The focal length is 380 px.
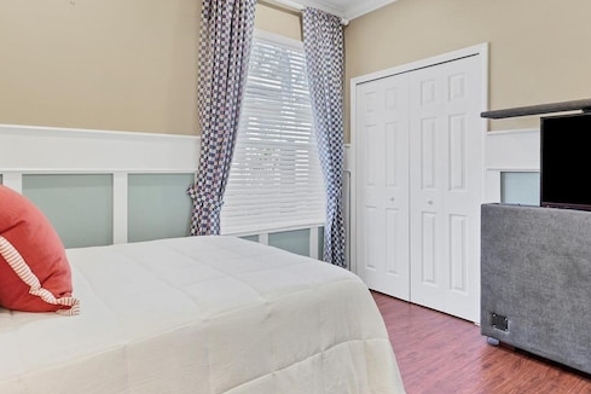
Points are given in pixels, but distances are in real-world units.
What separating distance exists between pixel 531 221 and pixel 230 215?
80.6 inches

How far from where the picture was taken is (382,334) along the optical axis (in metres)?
1.58

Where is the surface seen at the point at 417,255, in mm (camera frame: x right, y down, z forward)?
(1024, 491, 3314)

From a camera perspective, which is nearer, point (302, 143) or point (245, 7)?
point (245, 7)

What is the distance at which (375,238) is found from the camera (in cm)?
365

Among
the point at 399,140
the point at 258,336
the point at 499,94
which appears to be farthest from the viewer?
the point at 399,140

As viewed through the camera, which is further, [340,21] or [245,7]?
[340,21]

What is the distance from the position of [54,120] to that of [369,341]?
85.5 inches

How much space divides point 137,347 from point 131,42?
7.23 ft

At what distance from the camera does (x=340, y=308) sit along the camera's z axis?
1.50m

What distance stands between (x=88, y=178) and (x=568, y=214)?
9.29 feet

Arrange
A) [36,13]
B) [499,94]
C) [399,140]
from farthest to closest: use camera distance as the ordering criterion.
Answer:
[399,140]
[499,94]
[36,13]

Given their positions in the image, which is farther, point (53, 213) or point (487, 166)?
point (487, 166)

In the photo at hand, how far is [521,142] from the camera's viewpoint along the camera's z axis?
2616 millimetres

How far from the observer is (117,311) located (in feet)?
3.82

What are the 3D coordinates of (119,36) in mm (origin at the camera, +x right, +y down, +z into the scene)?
(-1181, -1070, 2483)

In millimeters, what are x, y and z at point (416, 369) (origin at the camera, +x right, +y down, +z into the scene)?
(676, 967, 2231)

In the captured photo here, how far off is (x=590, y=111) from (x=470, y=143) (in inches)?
32.5

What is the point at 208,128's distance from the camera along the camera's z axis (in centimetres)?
280

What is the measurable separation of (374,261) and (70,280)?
113 inches

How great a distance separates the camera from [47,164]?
2236mm

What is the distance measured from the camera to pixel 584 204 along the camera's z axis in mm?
2178

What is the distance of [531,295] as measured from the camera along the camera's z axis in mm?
2334
